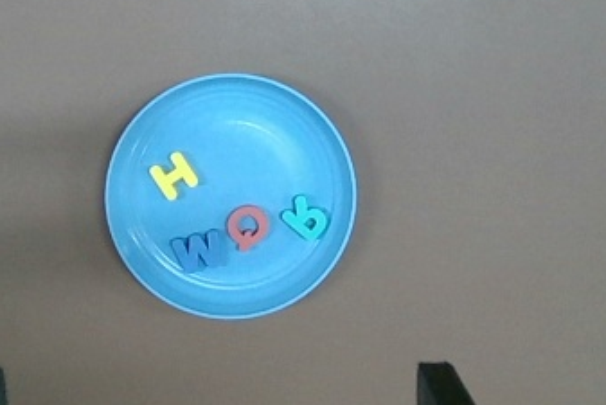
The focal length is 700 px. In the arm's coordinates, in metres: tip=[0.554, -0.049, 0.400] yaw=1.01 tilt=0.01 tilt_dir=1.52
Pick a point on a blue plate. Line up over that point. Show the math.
Blue plate: pixel (256, 126)
Spot straight below the gripper: (237, 138)
Offset right in the picture ≈ 0.015 m
Offset up in the picture ≈ 0.010 m
Picture right, in the arm's axes = (cos(yaw), sin(yaw)) = (cos(1.01), sin(1.01)) = (0.532, 0.847)
Picture up, in the arm's axes = (-sin(yaw), cos(yaw)) = (-0.847, 0.532)
Move = offset right * picture right + offset up * picture up = 0.015 * (0.532, 0.847) + 0.010 * (-0.847, 0.532) = (0.000, 0.018) m
Target = tip + move = (0.554, -0.049) + (0.000, 0.018) = (0.554, -0.031) m
Length of the move = sqrt(0.000^2 + 0.018^2) = 0.018 m
Already lined up (within 0.02 m)? 0.018 < 0.02, so yes
